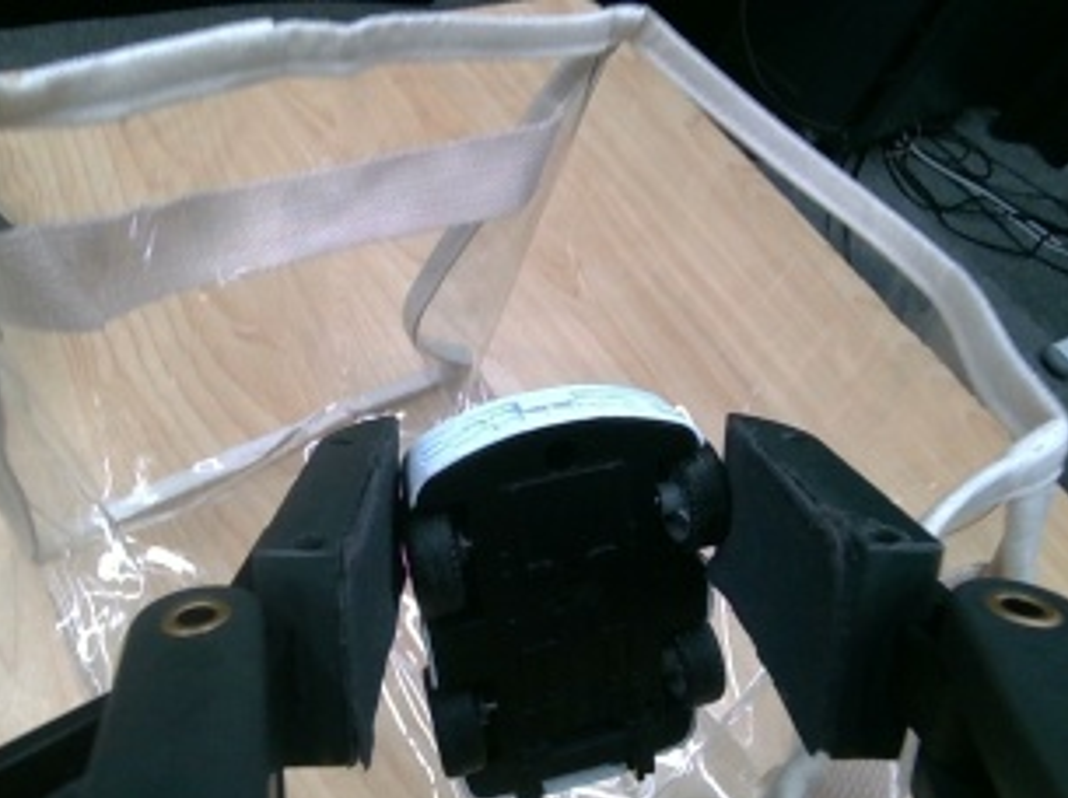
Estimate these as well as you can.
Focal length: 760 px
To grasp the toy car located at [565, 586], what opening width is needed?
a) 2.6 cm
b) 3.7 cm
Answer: b)
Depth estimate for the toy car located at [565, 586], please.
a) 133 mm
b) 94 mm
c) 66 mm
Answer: b)
